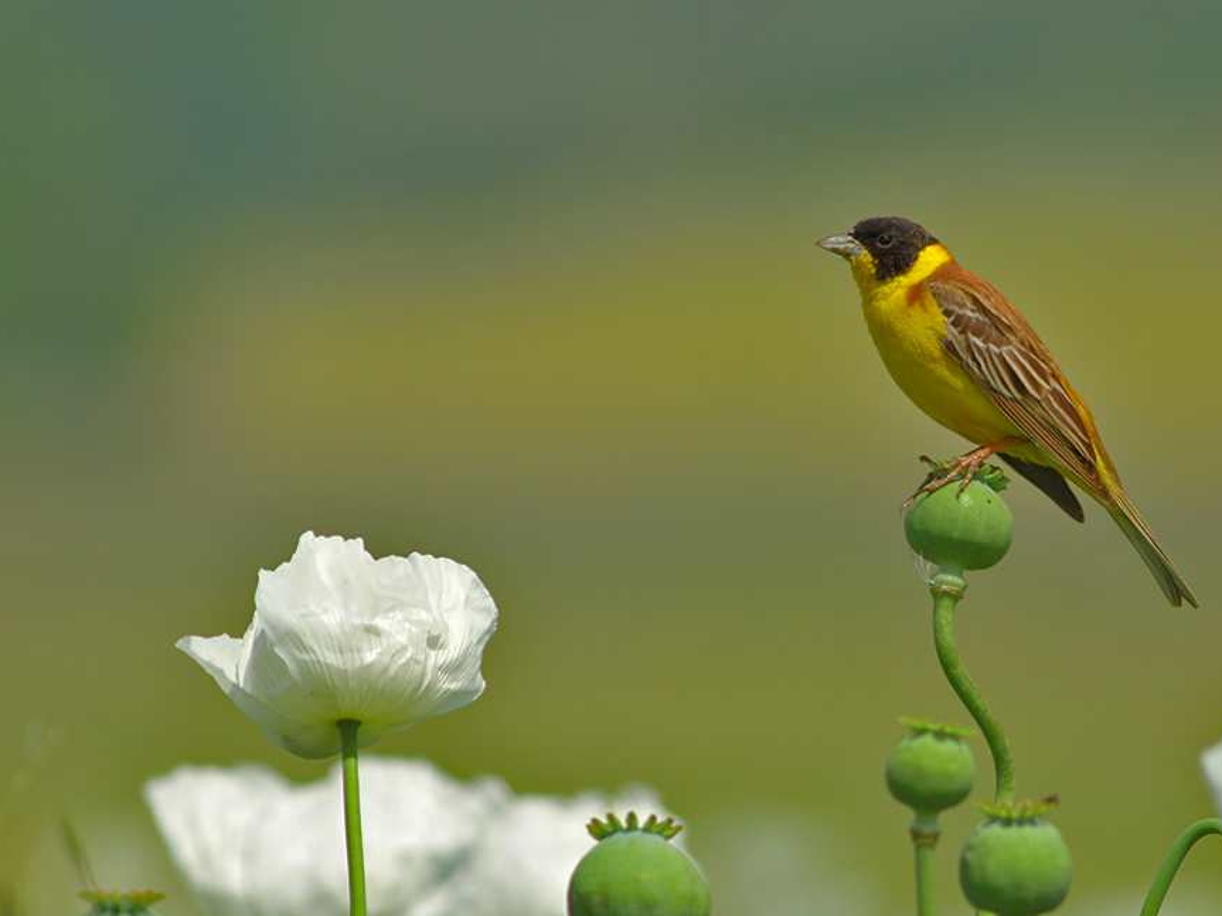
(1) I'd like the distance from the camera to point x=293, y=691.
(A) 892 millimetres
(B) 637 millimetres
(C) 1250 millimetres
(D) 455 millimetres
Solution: (A) 892 millimetres
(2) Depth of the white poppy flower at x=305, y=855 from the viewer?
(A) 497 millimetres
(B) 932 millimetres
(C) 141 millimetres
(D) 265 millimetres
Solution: (B) 932 millimetres
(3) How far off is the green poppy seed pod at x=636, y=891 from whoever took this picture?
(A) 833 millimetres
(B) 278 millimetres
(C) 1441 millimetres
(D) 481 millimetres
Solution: (A) 833 millimetres
